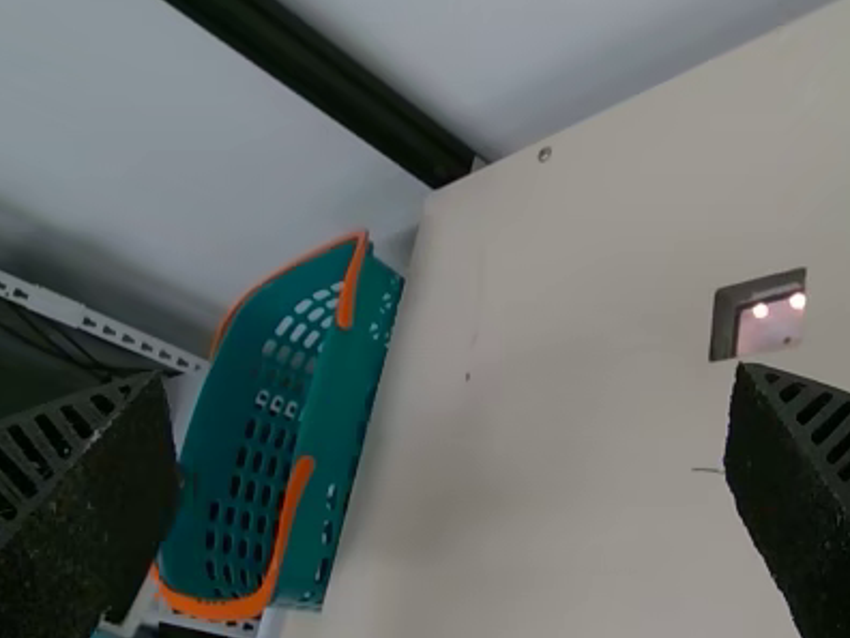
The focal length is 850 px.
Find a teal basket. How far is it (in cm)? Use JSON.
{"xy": [280, 419], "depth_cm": 97.1}
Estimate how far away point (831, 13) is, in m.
0.55
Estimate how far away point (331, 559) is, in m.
0.73
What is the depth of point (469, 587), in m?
0.60
